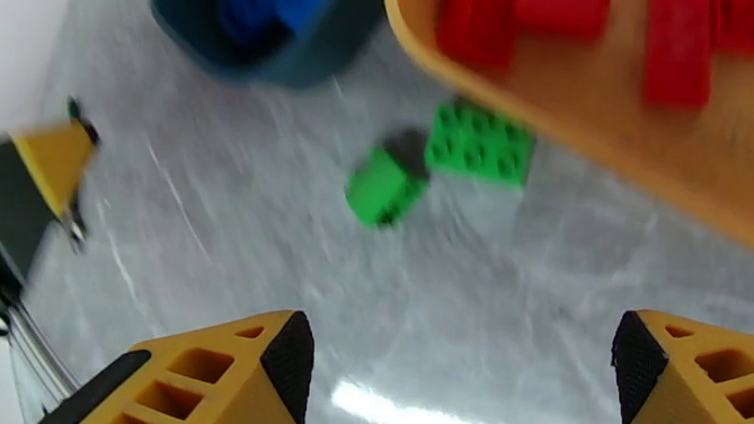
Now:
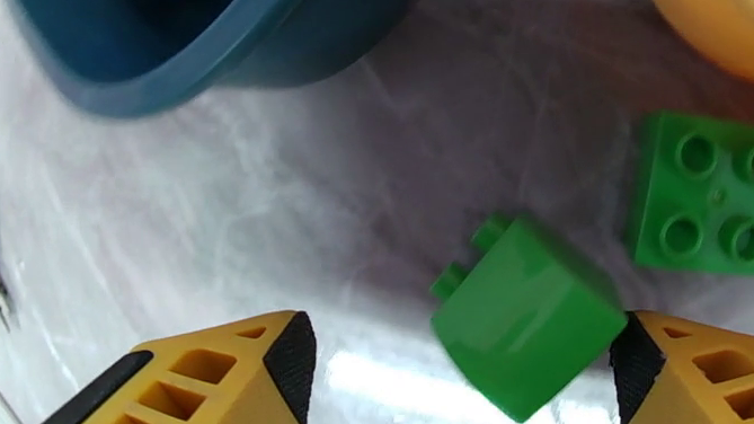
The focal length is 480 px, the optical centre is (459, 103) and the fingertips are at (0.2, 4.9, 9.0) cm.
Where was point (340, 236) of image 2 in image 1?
[315, 160]
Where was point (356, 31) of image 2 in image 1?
[326, 64]
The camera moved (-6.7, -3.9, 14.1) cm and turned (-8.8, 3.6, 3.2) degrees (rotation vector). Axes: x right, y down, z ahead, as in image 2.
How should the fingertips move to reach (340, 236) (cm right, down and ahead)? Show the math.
Match in image 1: (315, 160)
Lens distortion: small
Without the rotation = (315, 160) rotated by (8.8, -3.6, -3.2) degrees = (284, 95)
Parallax in y = 95 - 236 = -141 px
Pixels from centre = 95 - 103 = -8 px
Depth = (focal length * move down - pixels from centre * move ahead) / parallax = (480 * (-3.9) - (-8) * 14.1) / (-141) = (-1872 - (-112.8)) / (-141) = -1759.2 / (-141) = 12.5 cm
Right of the camera ~ -3.3 cm
Down from the camera ~ 3.6 cm
From the fingertips = (right, down, depth) - fingertips = (-3.3, 3.6, 12.5) - (0.2, 4.9, 9.0) = (-3.5, -1.3, 3.5) cm
Between the fingers? no
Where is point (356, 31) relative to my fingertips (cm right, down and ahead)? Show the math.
Match in image 1: (326, 64)
Lens distortion: too large to triangulate
Depth ~ 9.5 cm
Right of the camera = (x - centre x) * depth / focal length = (356 - 459) * 9.5 / 480 = -2.0 cm
Down from the camera = (y - centre y) * depth / focal length = (31 - 103) * 9.5 / 480 = -1.4 cm
From the fingertips = (right, down, depth) - fingertips = (-2.0, -1.4, 9.5) - (0.2, 4.9, 9.0) = (-2.2, -6.3, 0.5) cm
Between the fingers? no
